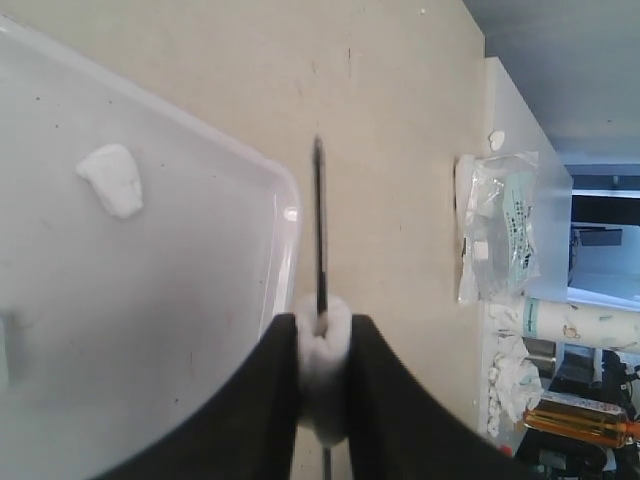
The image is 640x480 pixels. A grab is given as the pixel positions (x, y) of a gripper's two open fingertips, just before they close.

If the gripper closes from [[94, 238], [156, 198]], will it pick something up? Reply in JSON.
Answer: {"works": false, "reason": "slips"}

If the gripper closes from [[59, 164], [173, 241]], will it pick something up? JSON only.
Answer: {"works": false, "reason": "slips"}

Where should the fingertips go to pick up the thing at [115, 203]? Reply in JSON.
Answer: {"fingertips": [[71, 202], [148, 164]]}

